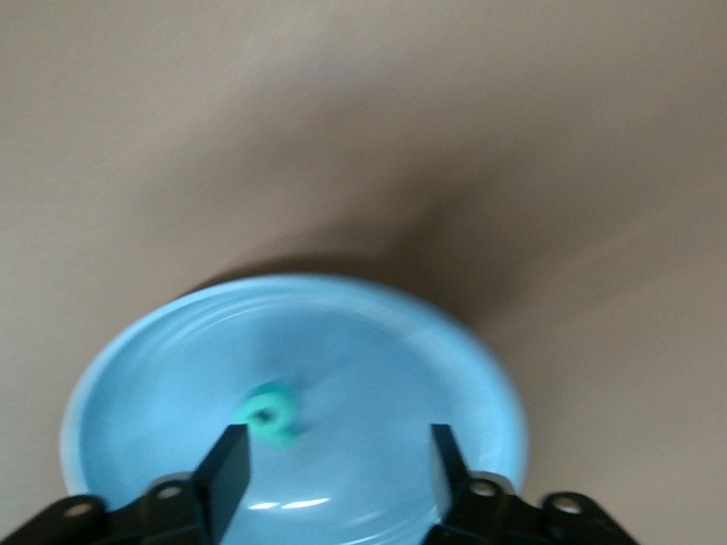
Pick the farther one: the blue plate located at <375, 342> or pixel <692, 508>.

My answer is pixel <692, 508>.

